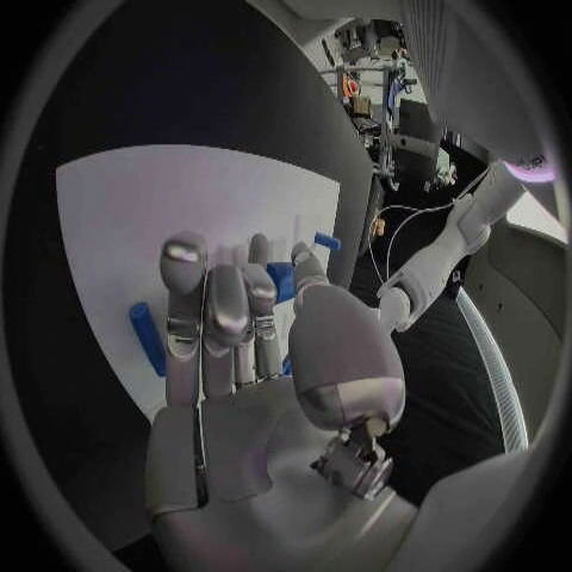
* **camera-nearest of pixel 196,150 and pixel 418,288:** Pixel 196,150
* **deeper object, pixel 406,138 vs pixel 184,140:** Pixel 406,138
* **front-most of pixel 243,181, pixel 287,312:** Pixel 243,181
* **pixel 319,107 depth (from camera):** 18.1 cm
